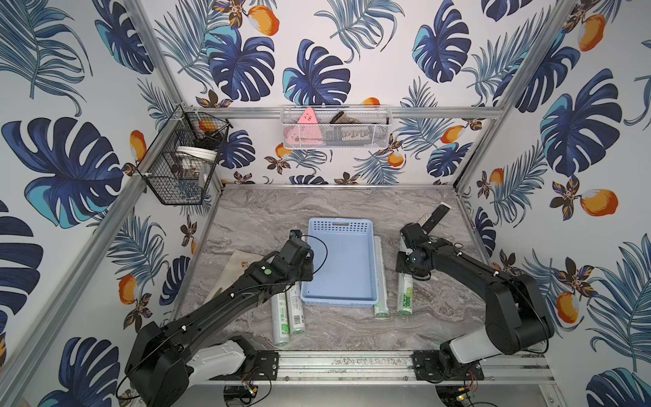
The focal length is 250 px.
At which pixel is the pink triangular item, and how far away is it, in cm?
(306, 132), 88.5 cm
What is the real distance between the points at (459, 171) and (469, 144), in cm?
15.4
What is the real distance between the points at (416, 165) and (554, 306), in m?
0.713
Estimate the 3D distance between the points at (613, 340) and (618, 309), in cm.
7.7
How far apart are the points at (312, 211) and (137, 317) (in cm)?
71.1
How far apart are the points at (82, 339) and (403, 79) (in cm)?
115.0
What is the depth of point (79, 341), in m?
0.557
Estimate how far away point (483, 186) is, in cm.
109.8
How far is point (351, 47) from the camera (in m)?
0.806
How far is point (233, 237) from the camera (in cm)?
106.2
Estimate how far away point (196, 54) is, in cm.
81.6
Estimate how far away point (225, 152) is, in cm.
113.0
